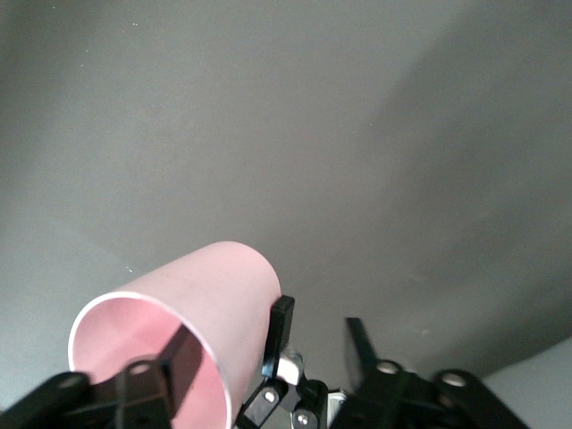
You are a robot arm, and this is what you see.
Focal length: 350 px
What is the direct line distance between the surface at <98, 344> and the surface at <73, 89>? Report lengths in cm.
49.7 centimeters
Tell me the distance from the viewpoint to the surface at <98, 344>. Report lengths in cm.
15.2 centimeters
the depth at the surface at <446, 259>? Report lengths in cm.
61.7 centimeters
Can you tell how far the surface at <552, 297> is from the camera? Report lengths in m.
0.646 meters
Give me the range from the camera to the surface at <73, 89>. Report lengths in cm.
51.3 centimeters
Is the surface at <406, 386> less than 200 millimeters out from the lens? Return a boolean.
true
